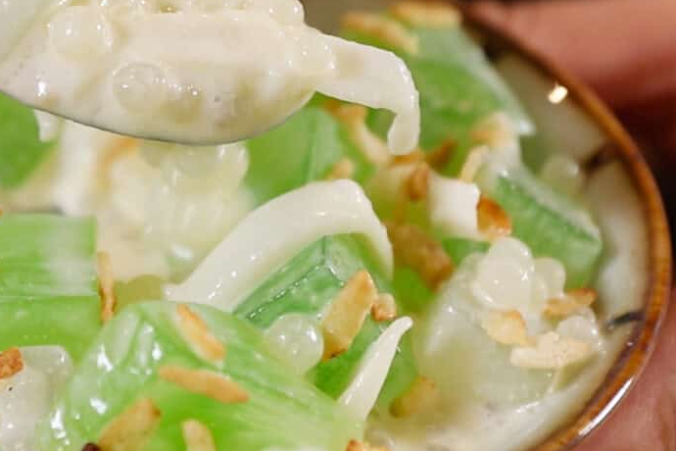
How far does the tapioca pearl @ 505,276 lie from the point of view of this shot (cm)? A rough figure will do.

22 centimeters

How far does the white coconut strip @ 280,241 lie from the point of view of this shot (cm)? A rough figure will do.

22 centimeters

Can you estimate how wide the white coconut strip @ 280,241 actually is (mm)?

6 millimeters

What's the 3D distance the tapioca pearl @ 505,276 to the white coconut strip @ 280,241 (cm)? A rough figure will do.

3 centimeters

